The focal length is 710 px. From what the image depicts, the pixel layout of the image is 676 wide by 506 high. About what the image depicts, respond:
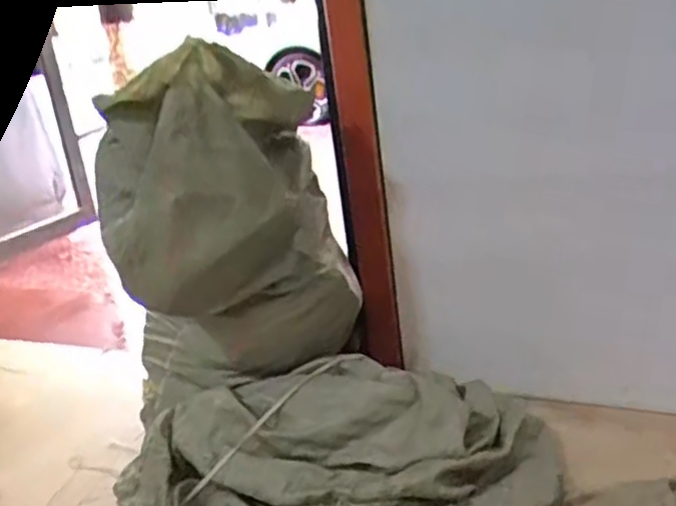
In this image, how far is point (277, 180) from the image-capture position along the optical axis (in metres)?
1.188

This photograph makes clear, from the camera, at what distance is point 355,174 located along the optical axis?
140.0 cm

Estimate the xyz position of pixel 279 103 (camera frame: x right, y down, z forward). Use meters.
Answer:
(-0.091, -0.235, 1.122)

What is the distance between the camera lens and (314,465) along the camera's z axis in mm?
1201

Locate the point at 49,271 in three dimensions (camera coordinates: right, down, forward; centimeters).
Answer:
(-107.2, 6.9, 266.8)

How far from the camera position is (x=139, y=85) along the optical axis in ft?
3.479

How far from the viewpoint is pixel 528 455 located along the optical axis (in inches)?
47.80

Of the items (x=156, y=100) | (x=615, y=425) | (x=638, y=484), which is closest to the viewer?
(x=156, y=100)

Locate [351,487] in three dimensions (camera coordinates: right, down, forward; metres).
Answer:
(0.021, 0.381, 1.160)

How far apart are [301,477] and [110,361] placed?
2.866 feet

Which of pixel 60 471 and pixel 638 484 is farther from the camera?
pixel 60 471

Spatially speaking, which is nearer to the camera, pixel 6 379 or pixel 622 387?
pixel 622 387

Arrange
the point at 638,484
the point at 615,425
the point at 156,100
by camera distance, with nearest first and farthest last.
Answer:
the point at 156,100 < the point at 638,484 < the point at 615,425

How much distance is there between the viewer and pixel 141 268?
46.49 inches

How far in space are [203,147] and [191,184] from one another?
0.216 ft

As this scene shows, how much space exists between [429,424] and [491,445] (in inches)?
4.97

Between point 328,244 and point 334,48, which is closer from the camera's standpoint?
point 334,48

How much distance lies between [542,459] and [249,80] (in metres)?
0.795

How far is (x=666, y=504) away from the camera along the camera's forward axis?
1.117 m

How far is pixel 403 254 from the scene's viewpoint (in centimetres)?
154.7

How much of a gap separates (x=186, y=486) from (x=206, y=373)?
0.253 m

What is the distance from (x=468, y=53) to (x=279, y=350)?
79.8 centimetres

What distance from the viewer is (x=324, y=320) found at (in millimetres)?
1449
